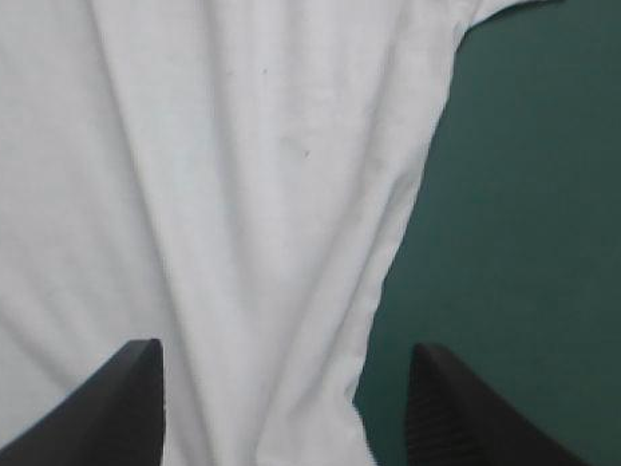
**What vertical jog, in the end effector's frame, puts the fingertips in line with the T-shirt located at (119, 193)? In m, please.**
Down: 0.042 meters.

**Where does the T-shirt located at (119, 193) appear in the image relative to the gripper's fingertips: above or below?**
Above.

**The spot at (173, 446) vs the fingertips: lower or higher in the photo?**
Lower.

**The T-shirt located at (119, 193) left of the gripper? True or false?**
True.

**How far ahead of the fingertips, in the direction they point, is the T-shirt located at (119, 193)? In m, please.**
Roughly 0.234 meters.

